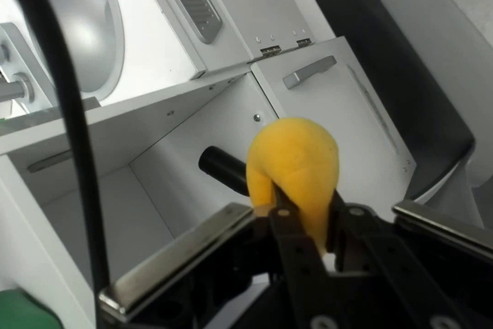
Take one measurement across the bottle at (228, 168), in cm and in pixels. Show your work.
Real size ≈ 3.4 cm
Opposite edges: (220, 182), (235, 157)
Apparent size = √((235 - 220)² + (182 - 157)²) = 29 px
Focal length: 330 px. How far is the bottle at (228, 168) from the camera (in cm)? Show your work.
Depth = focal length · real size / apparent size = 330 · 3.4 / 29 = 38.7 cm
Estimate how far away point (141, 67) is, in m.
0.31
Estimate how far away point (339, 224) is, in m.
0.13
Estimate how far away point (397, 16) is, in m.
0.38
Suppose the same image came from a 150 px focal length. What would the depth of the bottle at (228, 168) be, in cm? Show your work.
Depth = focal length · real size / apparent size = 150 · 3.4 / 29 = 17.6 cm
